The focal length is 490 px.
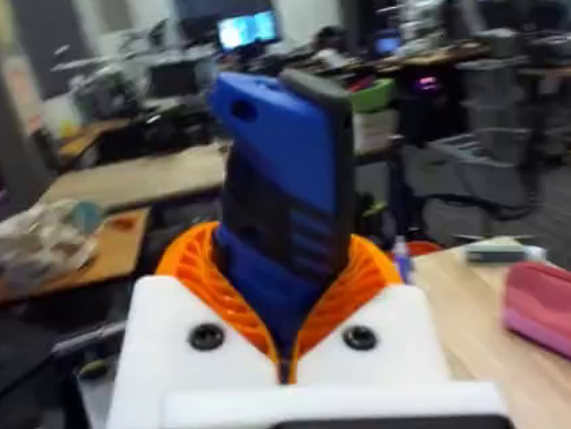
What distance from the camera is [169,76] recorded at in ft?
15.457

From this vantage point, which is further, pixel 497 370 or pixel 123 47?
pixel 123 47

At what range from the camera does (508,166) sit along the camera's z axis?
126.89 inches

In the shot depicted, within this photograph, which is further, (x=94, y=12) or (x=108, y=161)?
(x=94, y=12)

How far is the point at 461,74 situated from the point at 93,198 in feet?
10.847

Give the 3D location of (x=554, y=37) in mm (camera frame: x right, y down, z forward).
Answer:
(1997, -1323, 3684)

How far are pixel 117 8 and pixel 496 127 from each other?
398.3 cm

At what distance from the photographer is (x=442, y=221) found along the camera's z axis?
10.323 feet

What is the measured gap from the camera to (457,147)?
3.694 m

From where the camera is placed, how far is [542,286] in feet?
2.343

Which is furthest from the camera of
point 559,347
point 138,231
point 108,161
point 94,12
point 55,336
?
point 94,12

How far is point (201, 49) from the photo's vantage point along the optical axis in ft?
18.213

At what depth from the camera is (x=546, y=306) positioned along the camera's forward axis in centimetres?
70.3

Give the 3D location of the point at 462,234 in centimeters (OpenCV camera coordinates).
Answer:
(104.3, 11.4, 294.6)

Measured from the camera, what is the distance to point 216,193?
7.129 ft

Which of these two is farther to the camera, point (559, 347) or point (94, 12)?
point (94, 12)

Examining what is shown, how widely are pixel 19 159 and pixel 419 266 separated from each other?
2.596 metres

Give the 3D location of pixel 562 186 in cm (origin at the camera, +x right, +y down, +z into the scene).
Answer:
(194.5, -19.7, 352.0)

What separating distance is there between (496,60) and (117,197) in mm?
2757

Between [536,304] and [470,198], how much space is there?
2414mm

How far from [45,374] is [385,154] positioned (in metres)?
1.848

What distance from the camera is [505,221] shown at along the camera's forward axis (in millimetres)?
3084

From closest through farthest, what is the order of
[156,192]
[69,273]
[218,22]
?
[69,273]
[156,192]
[218,22]
